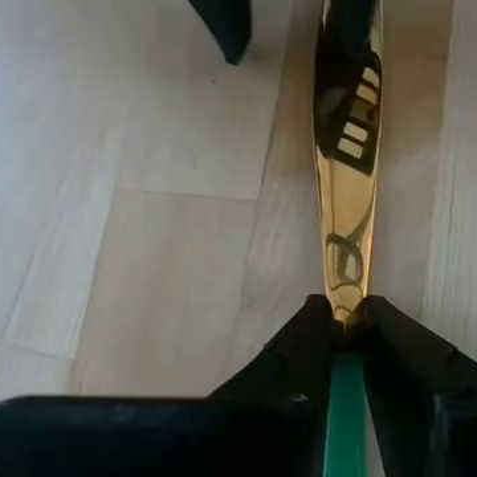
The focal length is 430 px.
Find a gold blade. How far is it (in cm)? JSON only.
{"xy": [349, 53], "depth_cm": 11.3}
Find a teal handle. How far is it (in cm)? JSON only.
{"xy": [346, 408], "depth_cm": 9.7}
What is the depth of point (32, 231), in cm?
13.2
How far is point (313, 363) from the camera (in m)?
0.069
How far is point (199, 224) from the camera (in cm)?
12.2
